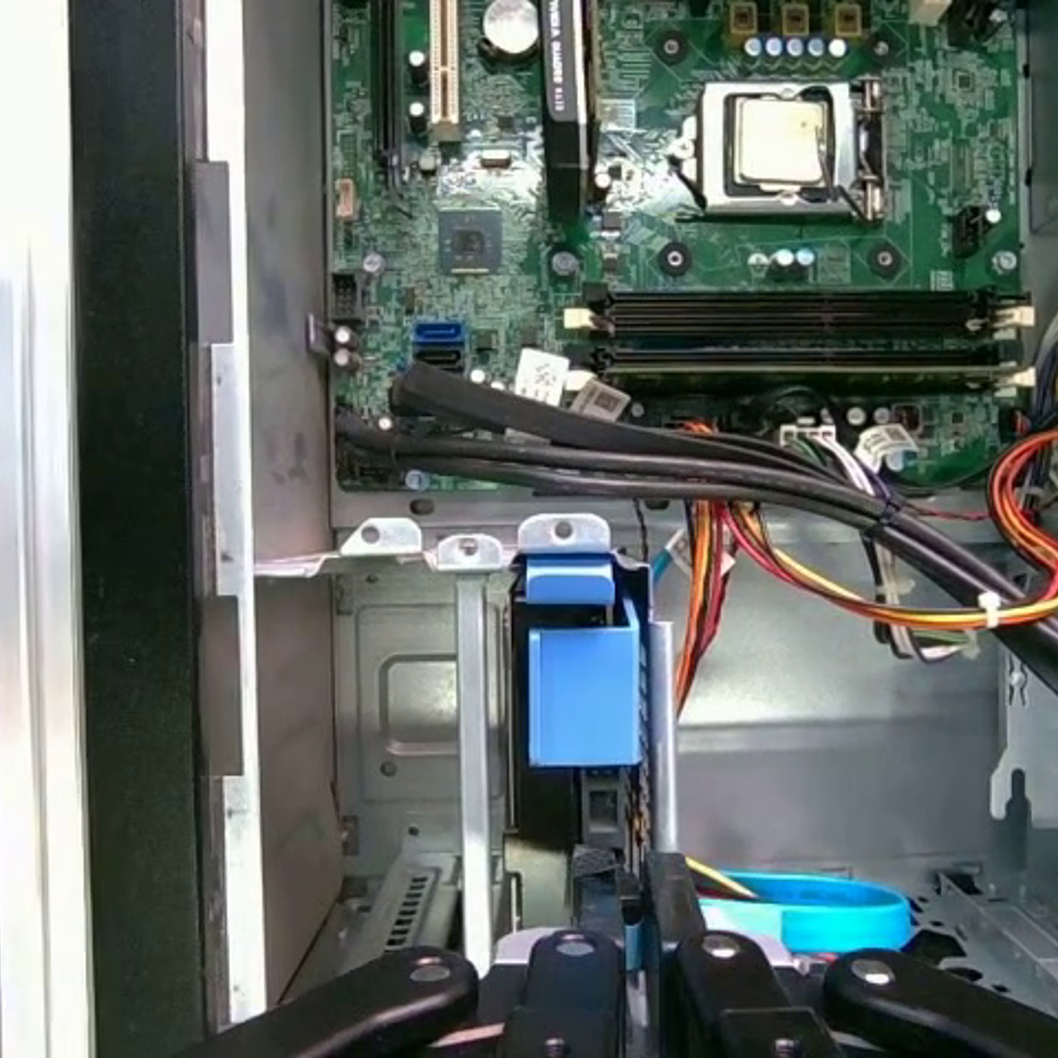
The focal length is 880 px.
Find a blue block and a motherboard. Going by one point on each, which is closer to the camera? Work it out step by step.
Blue block: at (583, 699), depth ~ 16.4 cm
Motherboard: at (735, 214), depth ~ 30.4 cm
Comparison: 16.4 < 30.4
Answer: blue block
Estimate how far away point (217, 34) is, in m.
0.152
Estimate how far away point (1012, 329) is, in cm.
29.5
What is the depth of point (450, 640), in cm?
31.7
